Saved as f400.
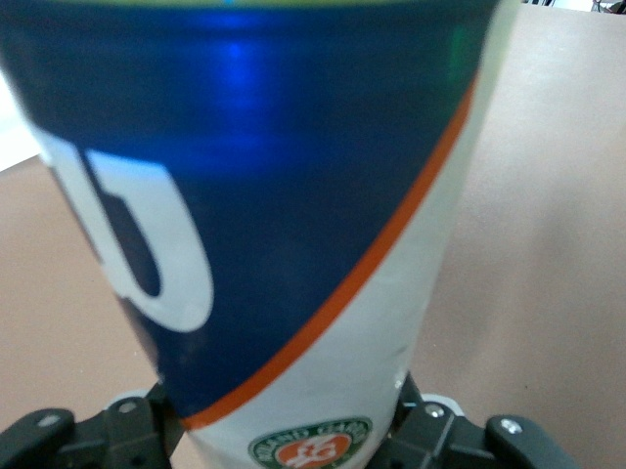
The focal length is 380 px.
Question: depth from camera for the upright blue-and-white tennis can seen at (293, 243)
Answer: Estimated at 6.6 cm.

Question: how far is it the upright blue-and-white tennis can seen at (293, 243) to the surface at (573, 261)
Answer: roughly 30.3 cm

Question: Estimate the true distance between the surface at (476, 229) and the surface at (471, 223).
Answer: They're about 0.8 cm apart.

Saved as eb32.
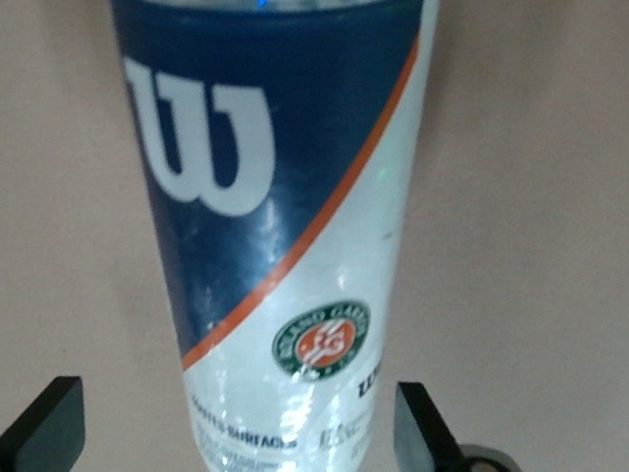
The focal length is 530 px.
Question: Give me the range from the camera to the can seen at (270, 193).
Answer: The depth is 10.9 cm.

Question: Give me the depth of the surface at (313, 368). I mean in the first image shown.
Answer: 7.7 cm.

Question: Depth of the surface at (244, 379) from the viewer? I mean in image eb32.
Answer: Estimated at 15.0 cm.

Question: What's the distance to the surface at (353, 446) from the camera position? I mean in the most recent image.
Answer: Around 18.6 cm.

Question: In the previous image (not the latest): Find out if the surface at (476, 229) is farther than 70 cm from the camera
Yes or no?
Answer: No.

